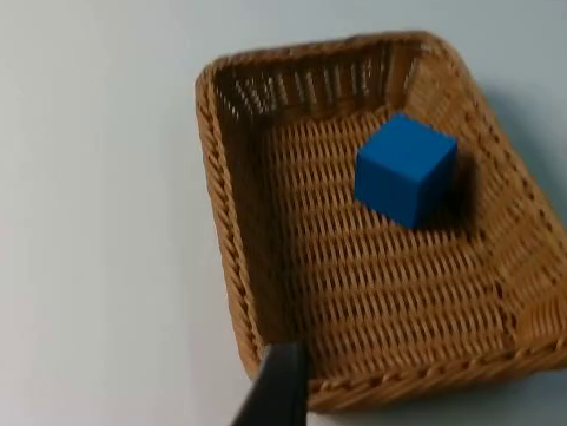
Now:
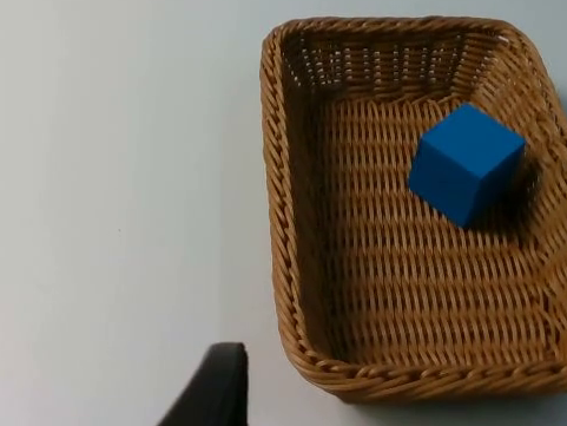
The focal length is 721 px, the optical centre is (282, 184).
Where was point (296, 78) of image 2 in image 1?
[233, 110]
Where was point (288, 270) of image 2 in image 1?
[243, 298]
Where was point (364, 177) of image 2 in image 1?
[312, 194]
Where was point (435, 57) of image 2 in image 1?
[364, 72]
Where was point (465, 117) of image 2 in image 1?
[397, 127]
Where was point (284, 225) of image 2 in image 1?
[234, 255]
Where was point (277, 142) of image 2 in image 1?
[219, 175]
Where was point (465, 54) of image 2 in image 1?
[392, 66]
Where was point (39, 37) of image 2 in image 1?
out of view
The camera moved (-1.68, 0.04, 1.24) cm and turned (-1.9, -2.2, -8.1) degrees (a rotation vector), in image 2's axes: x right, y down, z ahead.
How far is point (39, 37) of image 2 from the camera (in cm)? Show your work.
Same point in image 1: out of view, so can't triangulate
Depth by eye ≈ 61.7 cm
